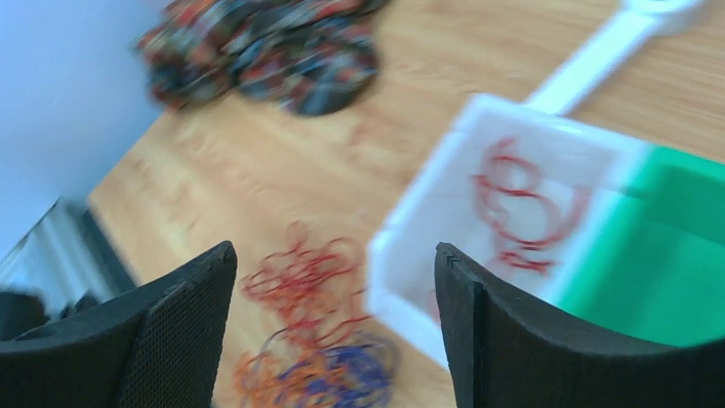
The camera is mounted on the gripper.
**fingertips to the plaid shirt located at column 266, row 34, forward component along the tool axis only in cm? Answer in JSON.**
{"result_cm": 38.6}

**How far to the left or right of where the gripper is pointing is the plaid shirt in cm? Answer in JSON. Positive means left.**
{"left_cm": 9.6}

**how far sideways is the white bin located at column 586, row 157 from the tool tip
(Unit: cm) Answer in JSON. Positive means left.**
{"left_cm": -15.7}

